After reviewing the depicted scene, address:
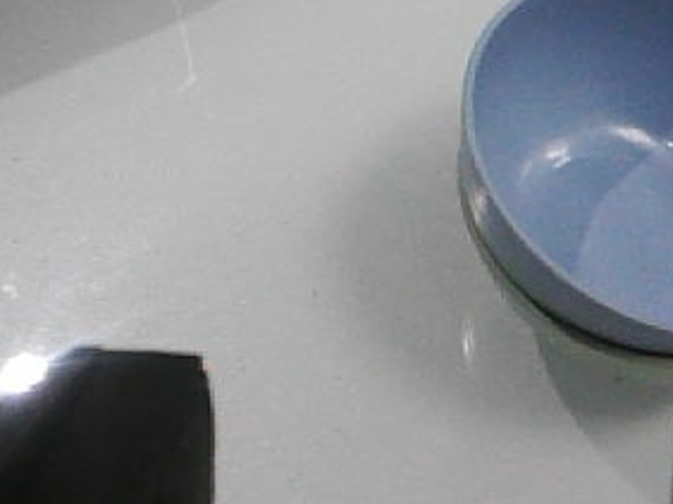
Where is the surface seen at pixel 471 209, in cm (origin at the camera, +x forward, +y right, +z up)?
(34.0, 3.9, 1.2)

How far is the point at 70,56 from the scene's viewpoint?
481 millimetres

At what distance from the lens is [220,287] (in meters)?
0.420

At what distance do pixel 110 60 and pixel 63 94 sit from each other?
2.3 cm

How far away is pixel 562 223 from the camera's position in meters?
0.387

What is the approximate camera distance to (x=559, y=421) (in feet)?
1.252

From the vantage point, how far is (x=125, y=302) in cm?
42.1

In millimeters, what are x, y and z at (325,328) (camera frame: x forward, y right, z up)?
(407, -3, -26)

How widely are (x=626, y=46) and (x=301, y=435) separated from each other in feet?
0.562

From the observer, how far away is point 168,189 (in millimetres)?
443

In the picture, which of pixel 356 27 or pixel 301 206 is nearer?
pixel 301 206

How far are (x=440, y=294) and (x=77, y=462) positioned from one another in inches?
12.38

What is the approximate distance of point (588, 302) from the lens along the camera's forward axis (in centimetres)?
31.4

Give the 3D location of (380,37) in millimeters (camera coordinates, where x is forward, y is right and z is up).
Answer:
(469, 18, 87)

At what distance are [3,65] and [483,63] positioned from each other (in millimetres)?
220

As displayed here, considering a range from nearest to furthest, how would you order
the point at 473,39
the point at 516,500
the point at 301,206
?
the point at 516,500
the point at 301,206
the point at 473,39

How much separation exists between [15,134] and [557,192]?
21.1 cm

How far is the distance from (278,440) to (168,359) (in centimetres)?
27.8

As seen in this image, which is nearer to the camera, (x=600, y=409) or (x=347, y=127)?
(x=600, y=409)

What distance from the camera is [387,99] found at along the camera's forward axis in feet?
1.486

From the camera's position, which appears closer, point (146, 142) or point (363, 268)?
point (363, 268)

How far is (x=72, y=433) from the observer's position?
103 millimetres

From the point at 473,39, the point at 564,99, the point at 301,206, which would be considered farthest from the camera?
the point at 473,39
